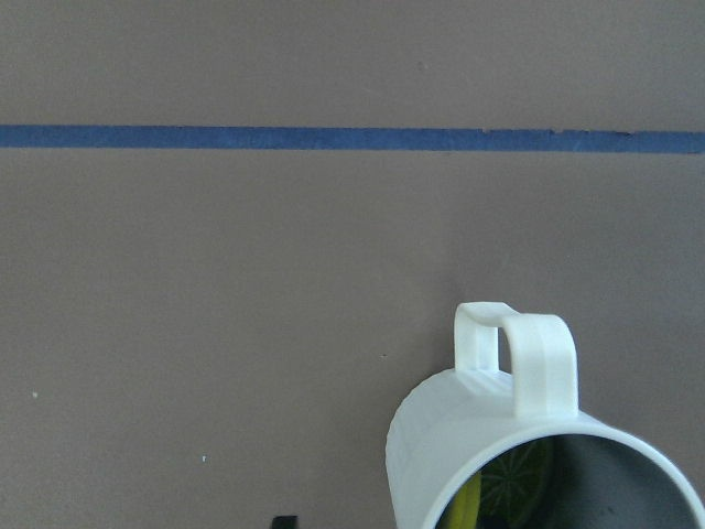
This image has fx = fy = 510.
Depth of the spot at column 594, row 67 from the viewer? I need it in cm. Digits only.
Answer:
23.0
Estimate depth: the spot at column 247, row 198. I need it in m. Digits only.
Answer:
0.226
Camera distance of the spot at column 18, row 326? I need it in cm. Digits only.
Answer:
22.3
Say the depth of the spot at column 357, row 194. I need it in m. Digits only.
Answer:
0.228
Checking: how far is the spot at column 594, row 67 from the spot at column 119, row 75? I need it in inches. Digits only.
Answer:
8.3
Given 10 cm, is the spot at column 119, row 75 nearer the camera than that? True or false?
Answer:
False
